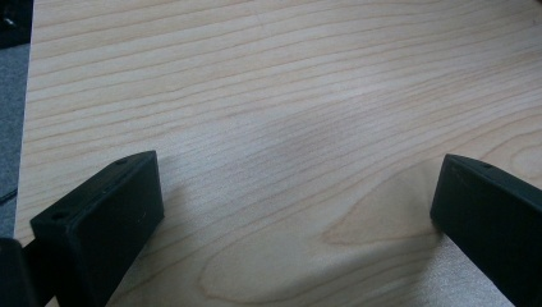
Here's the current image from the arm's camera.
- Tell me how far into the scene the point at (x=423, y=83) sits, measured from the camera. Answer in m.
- 0.123 m
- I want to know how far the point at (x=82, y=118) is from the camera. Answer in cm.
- 11.5 cm
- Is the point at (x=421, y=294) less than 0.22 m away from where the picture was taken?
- Yes
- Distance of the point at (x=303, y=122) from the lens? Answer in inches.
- 4.6 in
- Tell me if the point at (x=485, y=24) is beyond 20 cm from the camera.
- No
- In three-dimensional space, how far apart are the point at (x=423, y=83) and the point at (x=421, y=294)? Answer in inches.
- 3.4 in
